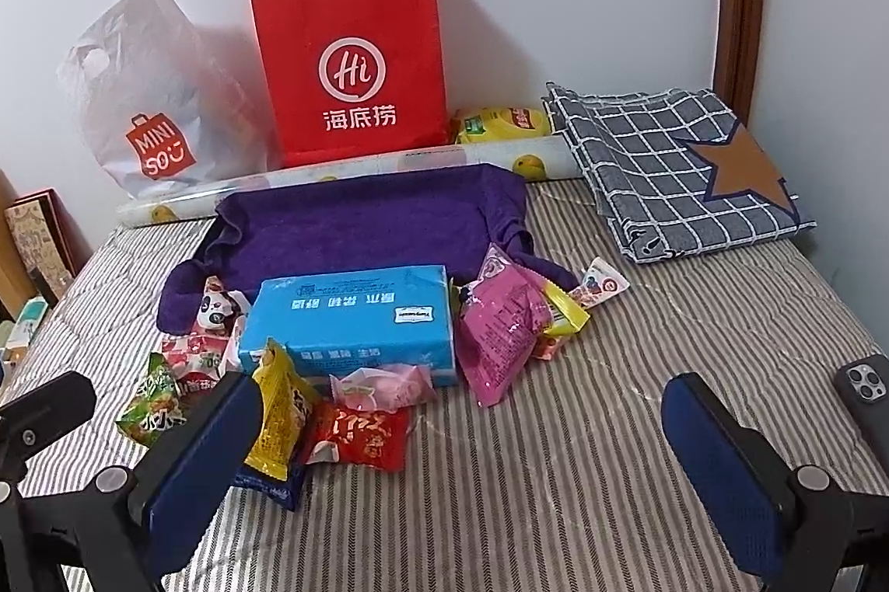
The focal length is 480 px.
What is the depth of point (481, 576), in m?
0.224
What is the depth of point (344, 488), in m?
0.276
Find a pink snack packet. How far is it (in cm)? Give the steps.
Position in the image: (503, 315)
Edges: (467, 379), (526, 276)
Apparent size = sqrt((526 - 467)^2 + (379 - 276)^2) = 119 px
Physical size: about 8.6 cm
Distance = focal length * physical size / apparent size = 480 * 8.6 / 119 = 34.7 cm
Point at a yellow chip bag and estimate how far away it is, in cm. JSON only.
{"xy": [287, 396], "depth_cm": 28.7}
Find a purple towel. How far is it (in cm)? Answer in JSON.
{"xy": [425, 217], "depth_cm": 53.8}
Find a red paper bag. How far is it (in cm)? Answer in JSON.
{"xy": [348, 45], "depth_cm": 53.6}
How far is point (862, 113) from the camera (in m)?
0.413
